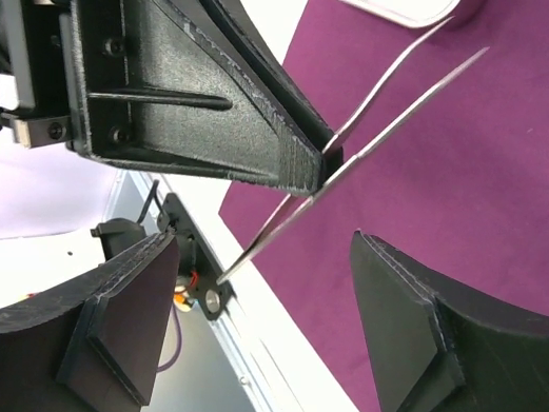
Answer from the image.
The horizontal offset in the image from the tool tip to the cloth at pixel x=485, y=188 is 162 mm to the right.
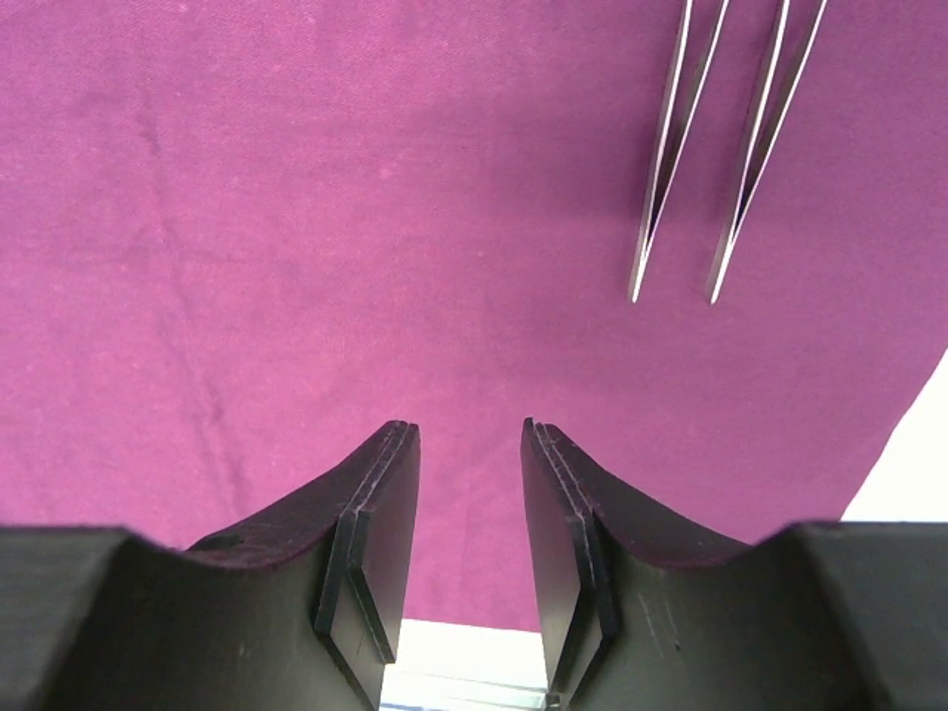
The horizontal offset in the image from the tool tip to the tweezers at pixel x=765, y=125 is 95 mm to the right.
